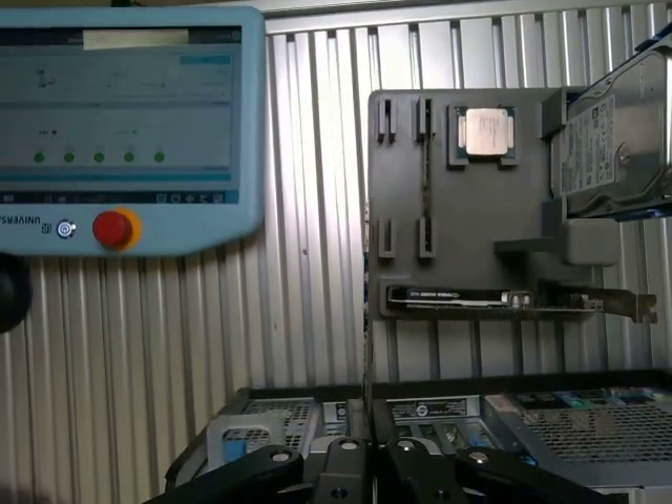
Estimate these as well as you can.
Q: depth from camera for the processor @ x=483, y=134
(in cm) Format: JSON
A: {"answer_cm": 37.3}
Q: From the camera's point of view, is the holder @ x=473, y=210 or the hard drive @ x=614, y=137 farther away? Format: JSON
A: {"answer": "holder"}
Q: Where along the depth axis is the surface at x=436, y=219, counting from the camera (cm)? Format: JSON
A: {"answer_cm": 38.7}
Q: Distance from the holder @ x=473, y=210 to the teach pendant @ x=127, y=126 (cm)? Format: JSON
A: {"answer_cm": 32.9}
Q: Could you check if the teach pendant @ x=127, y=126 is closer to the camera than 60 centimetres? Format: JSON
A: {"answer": true}
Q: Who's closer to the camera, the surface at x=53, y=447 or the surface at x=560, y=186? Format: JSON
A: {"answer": "surface at x=560, y=186"}
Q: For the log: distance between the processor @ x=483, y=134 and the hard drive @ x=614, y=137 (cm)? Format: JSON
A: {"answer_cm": 11.0}
